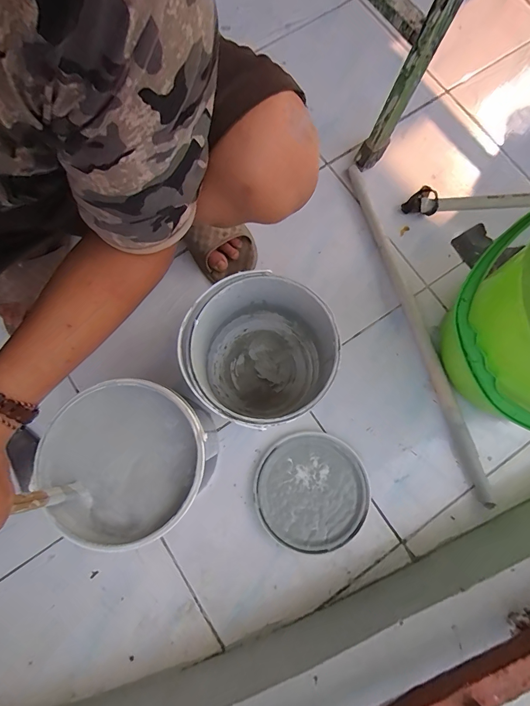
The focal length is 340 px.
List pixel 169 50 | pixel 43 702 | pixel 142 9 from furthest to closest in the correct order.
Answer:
pixel 43 702 → pixel 169 50 → pixel 142 9

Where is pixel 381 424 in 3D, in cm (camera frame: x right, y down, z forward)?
(19.0, 11.6, 56.1)

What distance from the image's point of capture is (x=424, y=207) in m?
0.611

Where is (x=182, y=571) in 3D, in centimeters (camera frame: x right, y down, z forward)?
(-12.3, 32.7, 51.5)

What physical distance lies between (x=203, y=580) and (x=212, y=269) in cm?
49.2

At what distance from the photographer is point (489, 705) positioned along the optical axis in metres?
0.343

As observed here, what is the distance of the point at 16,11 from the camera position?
0.124 metres

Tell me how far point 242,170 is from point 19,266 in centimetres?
46.6

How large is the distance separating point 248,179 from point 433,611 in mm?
518

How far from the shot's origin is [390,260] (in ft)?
2.006

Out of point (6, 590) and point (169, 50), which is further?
point (6, 590)

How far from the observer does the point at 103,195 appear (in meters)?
0.225

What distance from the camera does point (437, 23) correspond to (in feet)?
1.507

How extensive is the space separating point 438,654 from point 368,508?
0.581 ft

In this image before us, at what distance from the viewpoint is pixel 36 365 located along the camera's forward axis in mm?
277

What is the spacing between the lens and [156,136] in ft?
0.627

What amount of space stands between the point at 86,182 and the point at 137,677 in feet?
2.047

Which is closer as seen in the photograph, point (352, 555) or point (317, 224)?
point (352, 555)

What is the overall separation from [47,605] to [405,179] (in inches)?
36.46

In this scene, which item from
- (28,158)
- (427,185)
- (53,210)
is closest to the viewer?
(28,158)

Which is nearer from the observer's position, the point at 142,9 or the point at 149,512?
the point at 142,9

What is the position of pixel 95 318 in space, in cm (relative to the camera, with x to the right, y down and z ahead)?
(-14.6, -2.9, 29.6)

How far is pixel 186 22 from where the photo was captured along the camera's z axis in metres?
0.148
